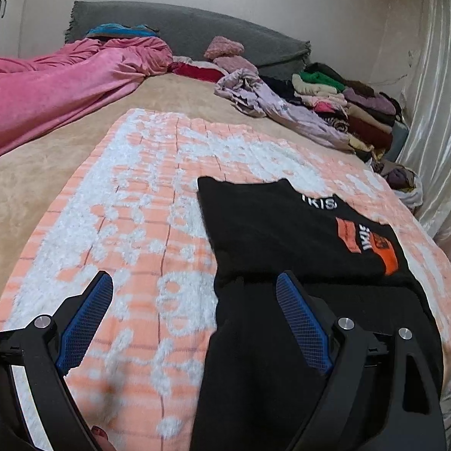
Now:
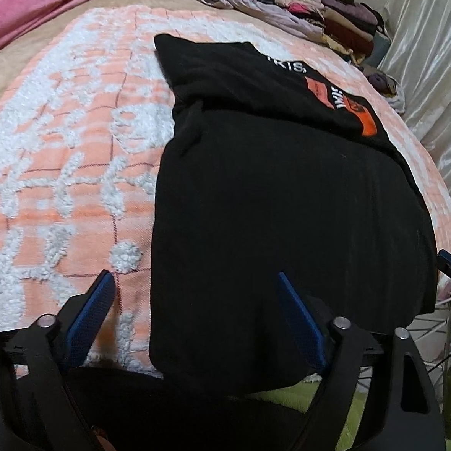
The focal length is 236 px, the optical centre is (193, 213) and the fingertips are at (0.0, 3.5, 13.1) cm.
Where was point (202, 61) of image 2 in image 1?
[243, 221]
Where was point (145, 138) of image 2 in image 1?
[189, 318]
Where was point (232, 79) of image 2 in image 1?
[272, 248]
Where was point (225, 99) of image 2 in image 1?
[264, 273]
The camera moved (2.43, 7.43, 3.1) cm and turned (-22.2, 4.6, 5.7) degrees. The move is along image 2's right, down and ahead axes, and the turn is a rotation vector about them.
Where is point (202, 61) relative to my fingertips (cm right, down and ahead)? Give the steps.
In image 1: (243, 221)
Lens distortion: too large to triangulate
Depth by eye ≈ 23.7 cm
Right of the camera ≈ 1.1 cm
Down from the camera ≈ -17.9 cm
From the fingertips = (right, down, depth) - fingertips = (1.1, -17.9, 23.7) - (0.0, 3.5, 13.1) = (1.1, -21.4, 10.6) cm
Would closing now pinch that exact spot? no
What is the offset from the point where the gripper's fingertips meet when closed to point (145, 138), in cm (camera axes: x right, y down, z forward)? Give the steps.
In image 1: (189, 318)
Lens distortion: too large to triangulate
Depth by eye ≈ 18.2 cm
Right of the camera ≈ -3.9 cm
Down from the camera ≈ -6.1 cm
From the fingertips = (right, down, depth) - fingertips = (-3.9, -6.1, 18.2) - (0.0, 3.5, 13.1) = (-3.9, -9.6, 5.1) cm
Would closing now pinch that exact spot? no
